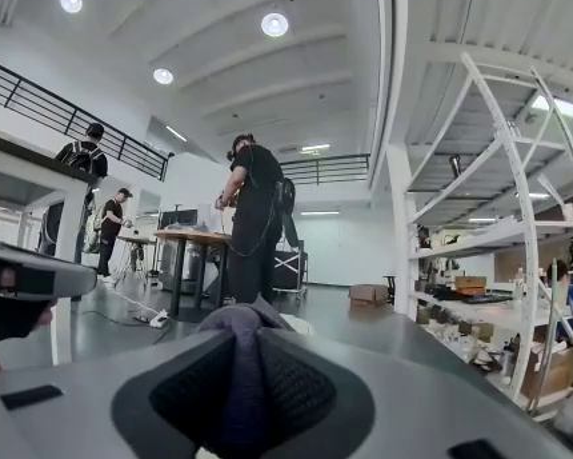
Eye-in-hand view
Estimate how far pixel (296,75) lies from pixel (323,59) in the physical scene. approx. 2.9 ft
At what distance from the camera does pixel (408,264) appear? approx. 8.1 ft
Report the depth value at pixel (189,264). approx. 8.5 ft
What's the spatial distance between pixel (189,264) and pixel (165,210)? approx. 10.0 ft
what depth is pixel (296,75) at approx. 16.5 ft
How much more depth does pixel (253,66) have than pixel (324,302)? approx. 4.7 ft
Taking depth into account, what's the distance between pixel (324,302) and pixel (408,264)? approx. 4.6 ft
